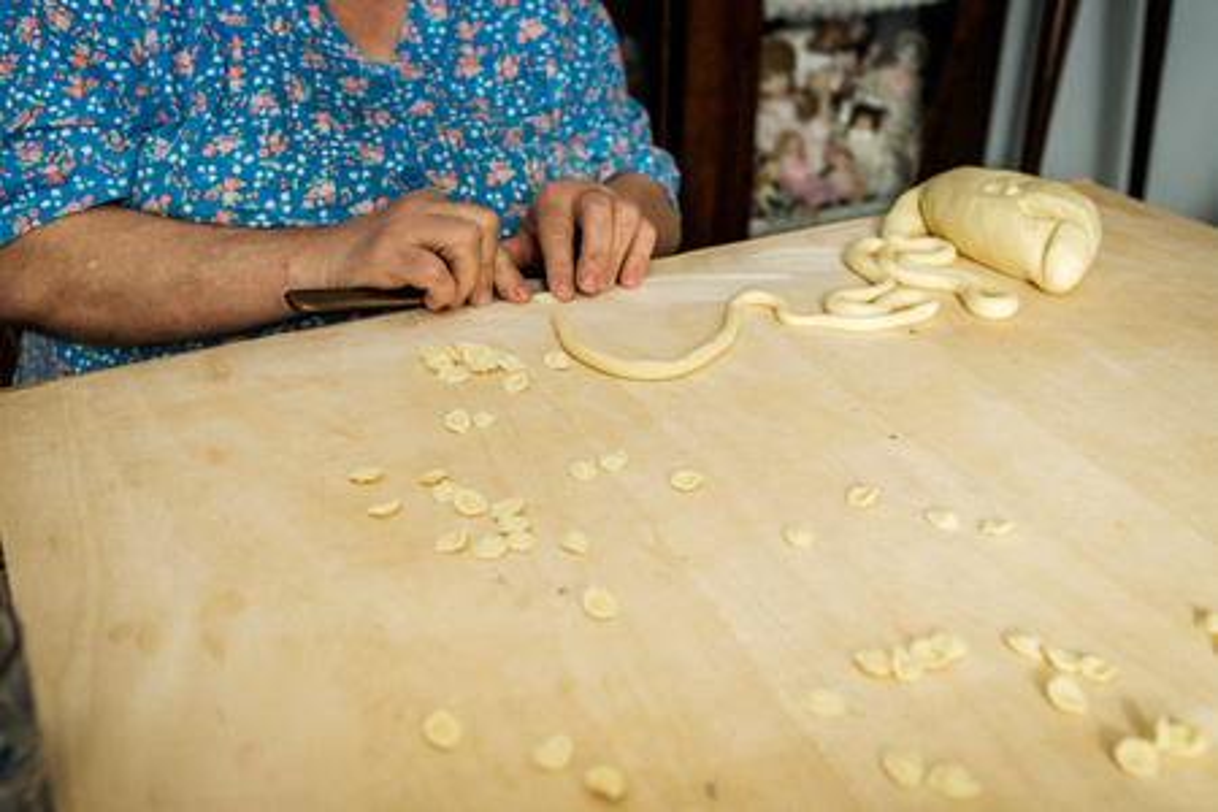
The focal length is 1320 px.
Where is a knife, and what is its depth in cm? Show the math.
Position in the image: (350, 299)
Endpoints: (285, 299), (420, 296)
Size in the image = √((420 - 285)² + (299 - 296)²) = 135 px
Real size ≈ 10.9 cm
Depth = focal length × real size / size in the image = 1320 × 10.9 / 135 = 106.6 cm
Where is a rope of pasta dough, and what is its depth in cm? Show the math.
Position in the image: (840, 309)
Endpoints: (569, 353), (1002, 288)
Size in the image = √((1002 - 569)² + (353 - 288)²) = 438 px
Real size ≈ 36.8 cm
Depth = focal length × real size / size in the image = 1320 × 36.8 / 438 = 110.9 cm
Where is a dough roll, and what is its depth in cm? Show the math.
Position in the image: (1005, 223)
Endpoints: (897, 201), (1097, 244)
Size in the image = √((1097 - 897)² + (244 - 201)²) = 205 px
Real size ≈ 17.9 cm
Depth = focal length × real size / size in the image = 1320 × 17.9 / 205 = 115.3 cm
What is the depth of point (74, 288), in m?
1.110
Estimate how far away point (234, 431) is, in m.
0.953
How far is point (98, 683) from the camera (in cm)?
76.8
